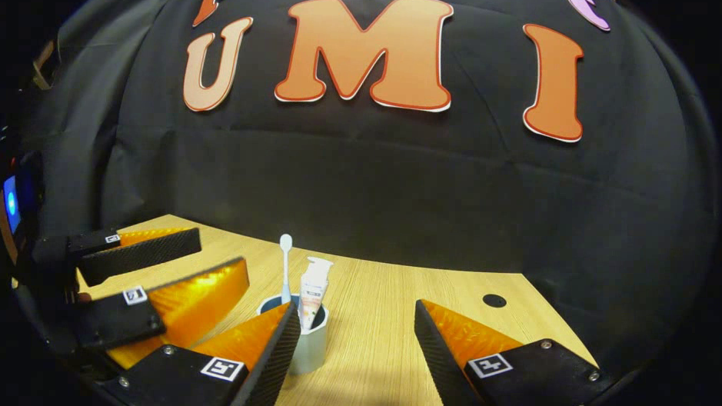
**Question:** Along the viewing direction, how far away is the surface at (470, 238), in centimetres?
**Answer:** I'd estimate 51.7 centimetres.

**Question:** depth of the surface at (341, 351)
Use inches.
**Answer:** Approximately 11.9 inches.

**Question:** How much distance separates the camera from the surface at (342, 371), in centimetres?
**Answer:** I'd say 25.9 centimetres.

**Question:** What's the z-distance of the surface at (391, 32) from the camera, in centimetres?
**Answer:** That's 39.4 centimetres.

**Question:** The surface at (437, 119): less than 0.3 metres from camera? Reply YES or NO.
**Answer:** NO.

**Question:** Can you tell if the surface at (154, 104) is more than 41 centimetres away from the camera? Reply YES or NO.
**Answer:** YES.

